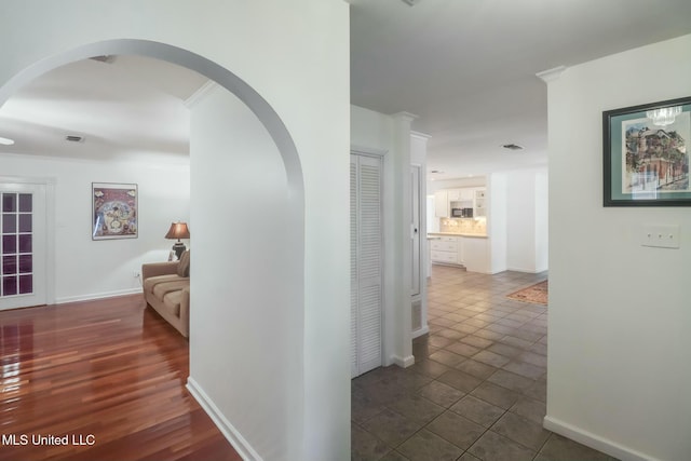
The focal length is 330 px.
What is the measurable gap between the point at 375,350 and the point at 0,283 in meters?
5.98

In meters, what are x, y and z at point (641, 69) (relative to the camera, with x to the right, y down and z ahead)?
(1.70, -0.93, 1.88)

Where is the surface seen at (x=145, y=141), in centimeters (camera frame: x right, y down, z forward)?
(-275, -122, 448)

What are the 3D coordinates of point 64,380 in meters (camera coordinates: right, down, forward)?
(-2.56, 1.37, 2.97)

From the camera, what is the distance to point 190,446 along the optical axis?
83.5 inches

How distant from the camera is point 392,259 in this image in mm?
3254

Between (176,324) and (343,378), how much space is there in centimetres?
341

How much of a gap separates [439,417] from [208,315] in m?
1.88

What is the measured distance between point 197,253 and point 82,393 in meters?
1.57

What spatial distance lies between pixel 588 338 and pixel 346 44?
2.27m

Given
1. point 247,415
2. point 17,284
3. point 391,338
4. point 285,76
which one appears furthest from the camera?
point 17,284

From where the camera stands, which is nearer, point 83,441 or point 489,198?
point 83,441

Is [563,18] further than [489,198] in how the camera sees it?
No

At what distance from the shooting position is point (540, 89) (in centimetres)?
248

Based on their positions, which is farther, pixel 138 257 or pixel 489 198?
pixel 489 198

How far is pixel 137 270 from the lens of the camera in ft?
20.8

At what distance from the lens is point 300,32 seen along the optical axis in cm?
137

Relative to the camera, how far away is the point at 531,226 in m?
7.79

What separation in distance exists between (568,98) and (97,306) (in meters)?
6.84

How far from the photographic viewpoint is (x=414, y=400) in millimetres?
2617

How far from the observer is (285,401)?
63.4 inches

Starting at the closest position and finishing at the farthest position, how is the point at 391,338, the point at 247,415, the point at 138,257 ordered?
the point at 247,415 → the point at 391,338 → the point at 138,257

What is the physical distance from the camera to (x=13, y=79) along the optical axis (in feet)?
2.52
